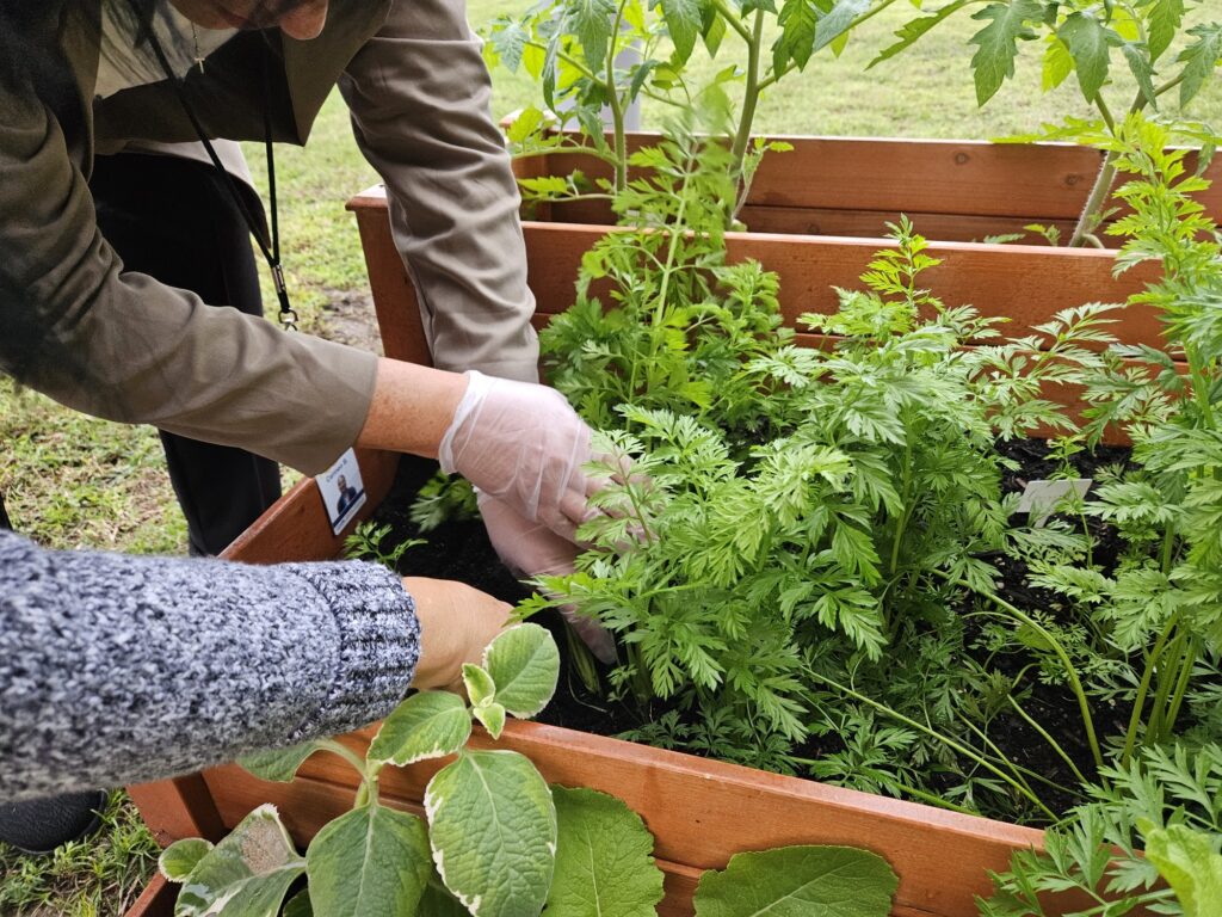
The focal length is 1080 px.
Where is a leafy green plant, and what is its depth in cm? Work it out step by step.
Location: (808, 497)
Edges: (612, 672), (1102, 311)
Size in the image = sqrt((1102 - 612)^2 + (672 - 311)^2) = 609 px
Physical size ≈ 42.6 cm
Depth = focal length * physical size / size in the image = 1080 * 42.6 / 609 = 75.5 cm
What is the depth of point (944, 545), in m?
0.79
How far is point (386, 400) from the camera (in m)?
0.89
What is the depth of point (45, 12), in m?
0.65
